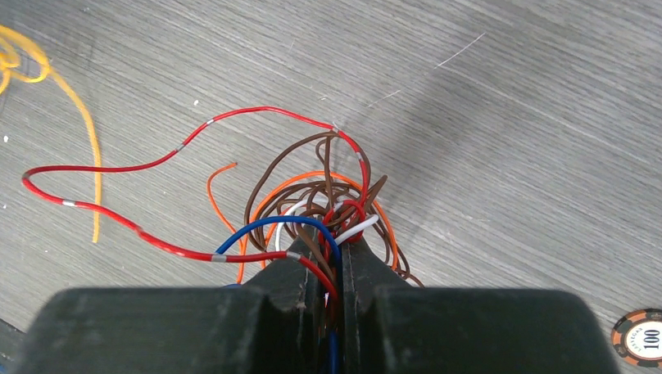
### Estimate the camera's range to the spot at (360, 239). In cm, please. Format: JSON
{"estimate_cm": 12.0}

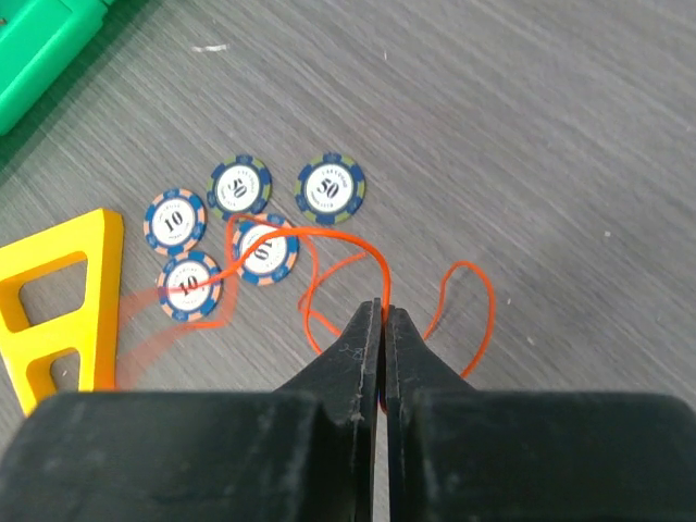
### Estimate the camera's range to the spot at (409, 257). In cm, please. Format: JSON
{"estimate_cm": 24.5}

